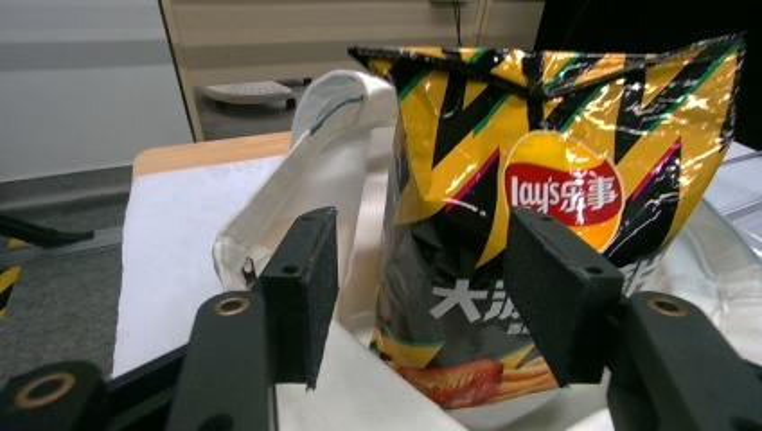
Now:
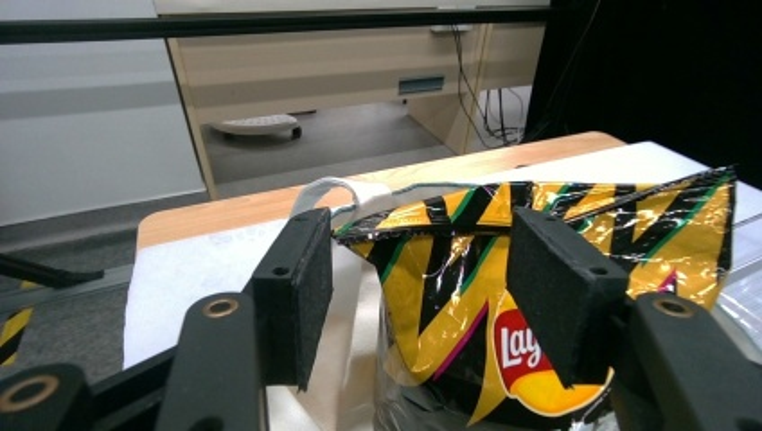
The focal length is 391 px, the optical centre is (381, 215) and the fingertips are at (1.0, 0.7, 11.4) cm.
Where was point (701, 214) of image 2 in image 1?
[708, 83]
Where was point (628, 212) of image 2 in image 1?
[635, 83]
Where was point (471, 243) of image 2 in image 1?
[484, 93]
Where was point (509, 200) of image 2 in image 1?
[520, 64]
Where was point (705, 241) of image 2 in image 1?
[711, 109]
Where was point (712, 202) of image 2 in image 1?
[719, 71]
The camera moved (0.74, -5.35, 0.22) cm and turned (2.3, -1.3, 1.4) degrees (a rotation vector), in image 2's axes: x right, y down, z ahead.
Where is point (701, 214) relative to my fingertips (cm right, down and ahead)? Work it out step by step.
Match in image 1: (708, 83)
Lens distortion: small
Without the rotation = (708, 83) rotated by (-2.3, 1.3, -1.4) degrees = (716, 90)
Disparity in y = 90 - 214 = -124 px
Pixels from centre = 90 - 215 = -125 px
Depth = (focal length × move down - pixels from centre × move ahead) / disparity = (391 × (-5.35) - (-125) × 0.22) / (-124) = (-2091.85 - (-27.5)) / (-124) = -2064.35 / (-124) = 16.6 cm
Right of the camera = (x - centre x) × depth / focal length = (701 - 381) × 16.6 / 391 = 13.6 cm
Down from the camera = (y - centre y) × depth / focal length = (214 - 215) × 16.6 / 391 = 0.0 cm
Offset = (right, down, depth) - fingertips = (13.6, 0.0, 16.6) - (1.0, 0.7, 11.4) = (12.6, -0.7, 5.2) cm
If I closed now, would that point be between the fingertips? no
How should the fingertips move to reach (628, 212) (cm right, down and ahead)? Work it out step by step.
Match in image 1: (635, 83)
Lens distortion: small
Without the rotation = (635, 83) rotated by (-2.3, 1.3, -1.4) degrees = (641, 92)
Disparity in y = 92 - 212 = -120 px
Pixels from centre = 92 - 215 = -123 px
Depth = (focal length × move down - pixels from centre × move ahead) / disparity = (391 × (-5.35) - (-123) × 0.22) / (-120) = (-2091.85 - (-27.06)) / (-120) = -2064.79 / (-120) = 17.2 cm
Right of the camera = (x - centre x) × depth / focal length = (628 - 381) × 17.2 / 391 = 10.9 cm
Down from the camera = (y - centre y) × depth / focal length = (212 - 215) × 17.2 / 391 = -0.1 cm
Offset = (right, down, depth) - fingertips = (10.9, -0.1, 17.2) - (1.0, 0.7, 11.4) = (9.9, -0.8, 5.8) cm
If I closed now, would that point be between the fingertips? no
